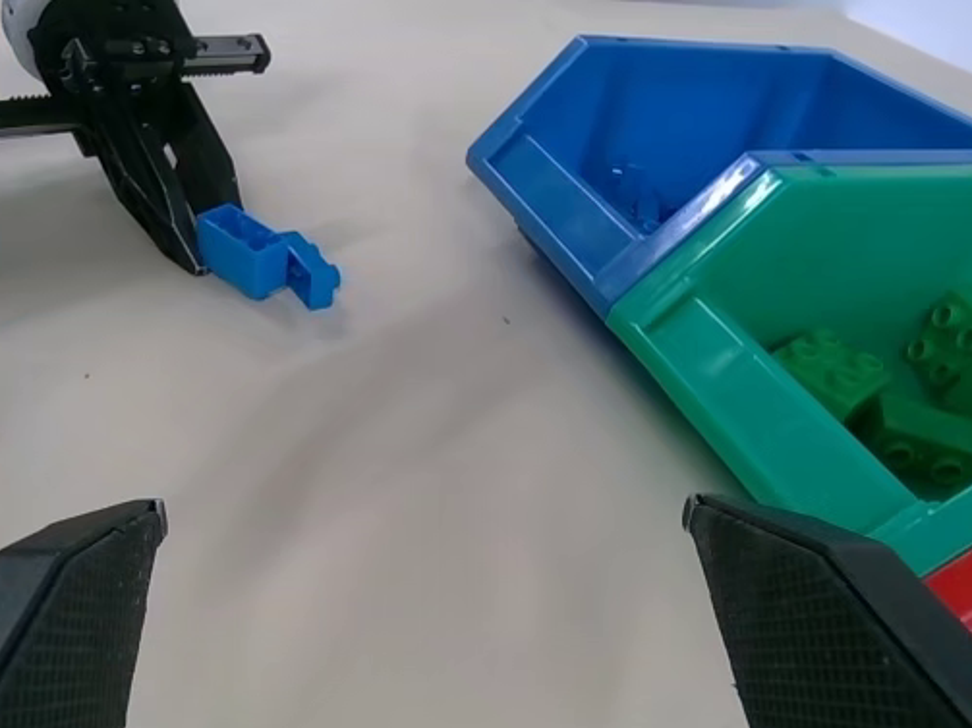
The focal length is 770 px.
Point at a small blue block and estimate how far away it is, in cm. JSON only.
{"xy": [312, 275], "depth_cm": 26.9}
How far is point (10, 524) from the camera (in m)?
0.193
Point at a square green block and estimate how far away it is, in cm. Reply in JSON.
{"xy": [839, 375], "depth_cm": 25.1}
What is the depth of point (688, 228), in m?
0.241
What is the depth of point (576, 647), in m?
0.193
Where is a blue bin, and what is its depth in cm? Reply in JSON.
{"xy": [632, 136], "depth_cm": 33.6}
